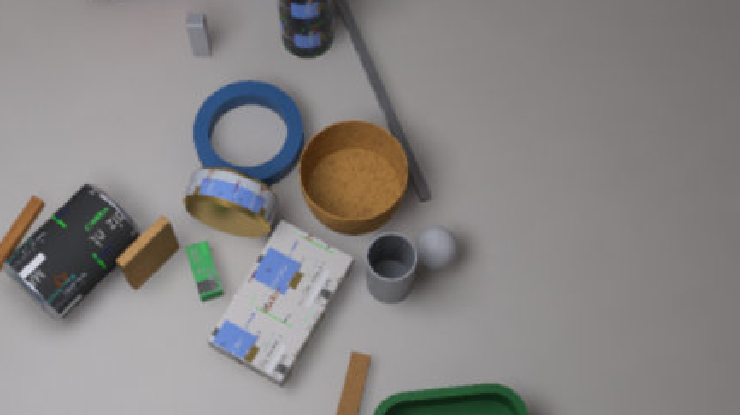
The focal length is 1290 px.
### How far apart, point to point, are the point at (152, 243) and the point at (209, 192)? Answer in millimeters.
69 mm

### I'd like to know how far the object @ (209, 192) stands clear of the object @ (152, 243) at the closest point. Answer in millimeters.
23 mm

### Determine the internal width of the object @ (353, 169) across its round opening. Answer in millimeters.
97 mm

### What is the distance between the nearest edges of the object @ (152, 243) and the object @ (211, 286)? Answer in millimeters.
8 mm

